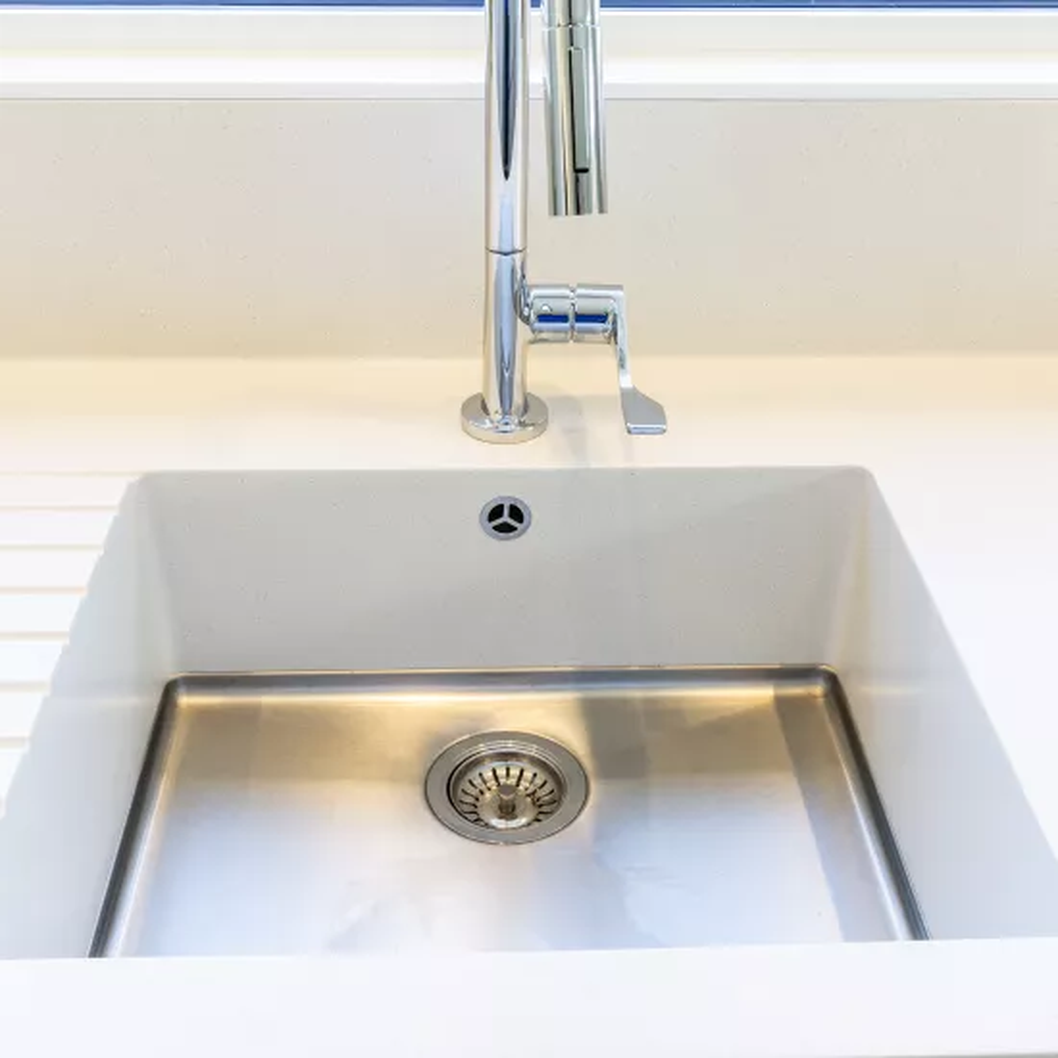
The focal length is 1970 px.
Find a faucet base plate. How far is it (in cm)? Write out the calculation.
Location: (504, 426)
Opposite edges: (464, 422), (547, 422)
Span in the image = 547 - 464 = 83 px
Real span ≈ 5.8 cm
Depth = focal length · real span / span in the image = 1970 · 5.8 / 83 = 137.7 cm
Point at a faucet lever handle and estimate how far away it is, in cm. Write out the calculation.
Location: (595, 327)
Opposite edges: (543, 285), (666, 429)
Span in the image = √((666 - 543)² + (429 - 285)²) = 189 px
Real span ≈ 12.6 cm
Depth = focal length · real span / span in the image = 1970 · 12.6 / 189 = 131.3 cm
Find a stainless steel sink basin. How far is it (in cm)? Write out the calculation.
Location: (401, 876)
Opposite edges: (129, 824), (880, 812)
Span in the image = √((880 - 129)² + (824 - 812)²) = 751 px
Real span ≈ 50.5 cm
Depth = focal length · real span / span in the image = 1970 · 50.5 / 751 = 132.5 cm
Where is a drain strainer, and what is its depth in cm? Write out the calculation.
Location: (506, 787)
Opposite edges: (428, 787), (587, 787)
Span in the image = 587 - 428 = 159 px
Real span ≈ 11.1 cm
Depth = focal length · real span / span in the image = 1970 · 11.1 / 159 = 137.5 cm
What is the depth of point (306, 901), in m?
1.265
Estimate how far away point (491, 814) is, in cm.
135.0
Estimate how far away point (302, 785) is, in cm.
134.8
